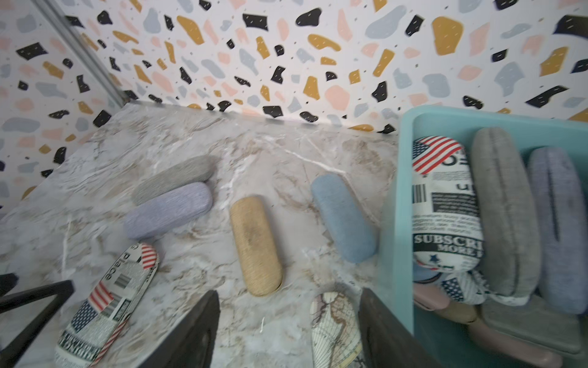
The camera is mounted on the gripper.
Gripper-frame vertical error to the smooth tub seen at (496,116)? It's 4.6 centimeters up in the gripper's frame.
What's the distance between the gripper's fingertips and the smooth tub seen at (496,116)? 30.3 centimeters from the fingertips.
